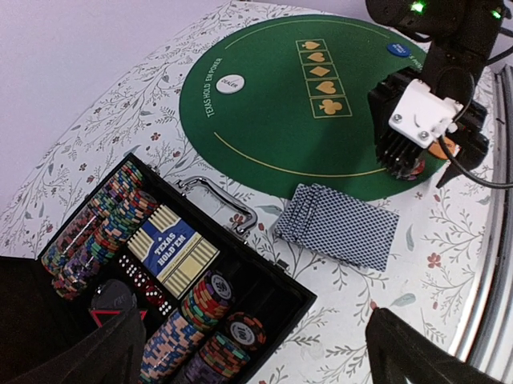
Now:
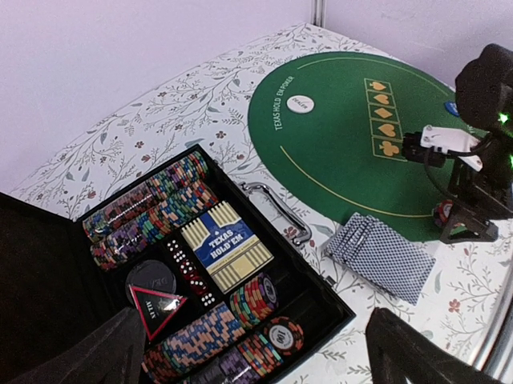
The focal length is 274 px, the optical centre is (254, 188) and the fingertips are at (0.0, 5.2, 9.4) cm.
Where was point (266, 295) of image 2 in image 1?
[216, 293]
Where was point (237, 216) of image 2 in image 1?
[177, 217]
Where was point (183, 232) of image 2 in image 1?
[129, 245]
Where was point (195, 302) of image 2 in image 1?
[153, 313]
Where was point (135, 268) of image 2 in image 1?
[97, 291]
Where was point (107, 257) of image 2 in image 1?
[67, 287]
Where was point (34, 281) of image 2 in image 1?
[6, 328]
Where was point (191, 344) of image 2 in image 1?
[154, 357]
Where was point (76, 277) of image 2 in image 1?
[46, 313]
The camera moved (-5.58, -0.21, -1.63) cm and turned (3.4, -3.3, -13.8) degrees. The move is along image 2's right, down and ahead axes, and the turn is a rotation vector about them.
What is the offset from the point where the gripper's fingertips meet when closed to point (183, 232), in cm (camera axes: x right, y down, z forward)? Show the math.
Same point in image 1: (129, 245)
Lens distortion: too large to triangulate
Estimated depth ≈ 29.9 cm
Right of the camera ≈ -7.9 cm
Down from the camera ≈ 4.9 cm
Offset = (right, down, depth) - fingertips = (-7.9, 4.9, 29.9) - (0.0, 5.2, 9.4) = (-7.9, -0.3, 20.5) cm
Would the fingertips close on that exact spot? no
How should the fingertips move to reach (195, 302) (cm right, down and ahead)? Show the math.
Same point in image 1: (153, 313)
Lens distortion: too large to triangulate
Estimated depth ≈ 26.2 cm
Right of the camera ≈ -6.1 cm
Down from the camera ≈ 11.8 cm
Offset = (right, down, depth) - fingertips = (-6.1, 11.8, 26.2) - (0.0, 5.2, 9.4) = (-6.1, 6.6, 16.8) cm
Would the fingertips close on that exact spot? no
